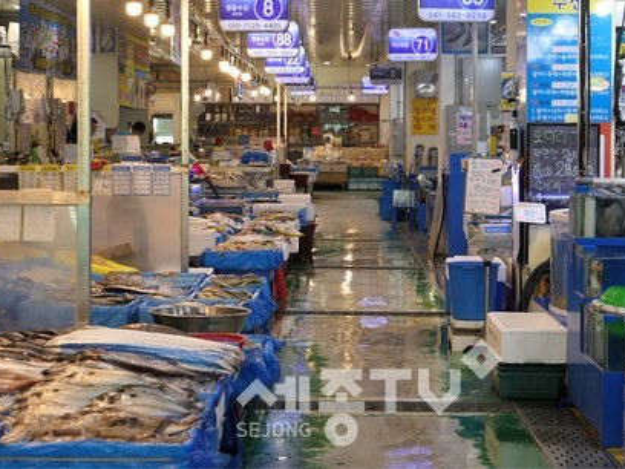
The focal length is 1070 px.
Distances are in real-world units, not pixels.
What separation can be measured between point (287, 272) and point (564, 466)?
8.08 m

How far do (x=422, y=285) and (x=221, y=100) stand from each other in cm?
2795

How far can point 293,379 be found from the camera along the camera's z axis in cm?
791

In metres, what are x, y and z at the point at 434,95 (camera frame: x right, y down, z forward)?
(2.67, -3.04, 23.36)

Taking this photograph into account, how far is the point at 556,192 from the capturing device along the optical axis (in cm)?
909

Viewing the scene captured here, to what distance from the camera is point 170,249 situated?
891 cm

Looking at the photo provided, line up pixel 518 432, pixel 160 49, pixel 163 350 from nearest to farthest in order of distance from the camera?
pixel 163 350
pixel 518 432
pixel 160 49

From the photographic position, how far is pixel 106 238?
356 inches

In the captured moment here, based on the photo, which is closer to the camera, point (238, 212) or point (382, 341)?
point (382, 341)

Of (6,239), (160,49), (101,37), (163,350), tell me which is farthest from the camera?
(160,49)

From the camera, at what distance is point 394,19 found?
895 inches

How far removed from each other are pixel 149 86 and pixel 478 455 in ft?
76.6

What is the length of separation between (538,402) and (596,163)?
244cm

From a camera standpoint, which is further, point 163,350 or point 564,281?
point 564,281

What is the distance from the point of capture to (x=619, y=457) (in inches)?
233

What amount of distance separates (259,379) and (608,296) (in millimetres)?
2042

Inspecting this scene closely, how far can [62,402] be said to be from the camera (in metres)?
3.92

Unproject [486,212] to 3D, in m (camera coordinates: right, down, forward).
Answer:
(1.66, -0.21, 10.14)

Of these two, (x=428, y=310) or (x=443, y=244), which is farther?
(x=443, y=244)

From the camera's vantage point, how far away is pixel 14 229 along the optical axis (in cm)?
550

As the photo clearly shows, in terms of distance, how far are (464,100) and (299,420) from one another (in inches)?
475

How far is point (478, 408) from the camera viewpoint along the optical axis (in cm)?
709

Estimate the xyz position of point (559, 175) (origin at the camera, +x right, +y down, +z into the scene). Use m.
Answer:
(2.12, -0.50, 9.09)
